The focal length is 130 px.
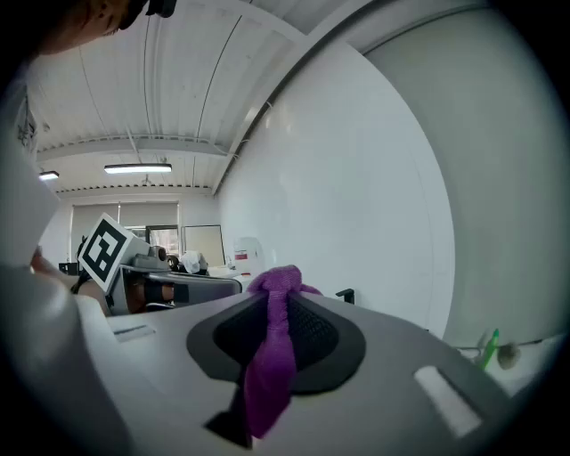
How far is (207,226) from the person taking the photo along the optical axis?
11.433ft

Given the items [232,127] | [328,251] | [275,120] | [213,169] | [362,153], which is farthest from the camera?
[213,169]

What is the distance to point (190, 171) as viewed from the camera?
2735 millimetres

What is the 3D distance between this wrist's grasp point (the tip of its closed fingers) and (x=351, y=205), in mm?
719

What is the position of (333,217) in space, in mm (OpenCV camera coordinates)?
(298, -51, 796)

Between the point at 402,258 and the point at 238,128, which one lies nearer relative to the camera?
the point at 402,258

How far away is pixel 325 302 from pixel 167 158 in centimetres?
339.3

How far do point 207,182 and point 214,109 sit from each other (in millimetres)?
2532

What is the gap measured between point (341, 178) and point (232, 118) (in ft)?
6.11

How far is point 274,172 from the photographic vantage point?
129.7cm

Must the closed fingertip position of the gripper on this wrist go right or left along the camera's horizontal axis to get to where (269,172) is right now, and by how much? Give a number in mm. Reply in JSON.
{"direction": "left", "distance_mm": 159}

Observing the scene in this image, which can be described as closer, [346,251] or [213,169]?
[346,251]

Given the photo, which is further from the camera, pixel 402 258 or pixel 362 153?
pixel 362 153

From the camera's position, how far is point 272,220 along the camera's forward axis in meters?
1.37

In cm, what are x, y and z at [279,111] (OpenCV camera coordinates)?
(-6.1, -122.2, 118.5)

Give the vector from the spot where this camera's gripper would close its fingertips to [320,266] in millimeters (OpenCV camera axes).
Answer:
(250, 228, 786)

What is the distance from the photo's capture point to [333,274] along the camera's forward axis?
0.81 m

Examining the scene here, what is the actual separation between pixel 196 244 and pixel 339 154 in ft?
12.35

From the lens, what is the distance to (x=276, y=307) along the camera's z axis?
0.10m

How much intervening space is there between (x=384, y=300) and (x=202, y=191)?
4.67m

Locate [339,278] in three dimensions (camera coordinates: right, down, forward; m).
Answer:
(0.339, 0.324, 0.769)

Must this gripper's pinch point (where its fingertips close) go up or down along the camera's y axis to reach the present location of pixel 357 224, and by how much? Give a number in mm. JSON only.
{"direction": "up", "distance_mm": 59}

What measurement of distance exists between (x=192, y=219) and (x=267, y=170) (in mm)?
3255

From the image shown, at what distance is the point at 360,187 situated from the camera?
25.39 inches

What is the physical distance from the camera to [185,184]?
130.92 inches

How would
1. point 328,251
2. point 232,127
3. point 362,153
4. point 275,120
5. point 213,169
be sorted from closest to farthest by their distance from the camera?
point 362,153 < point 328,251 < point 275,120 < point 232,127 < point 213,169

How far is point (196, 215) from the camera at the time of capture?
3548 millimetres
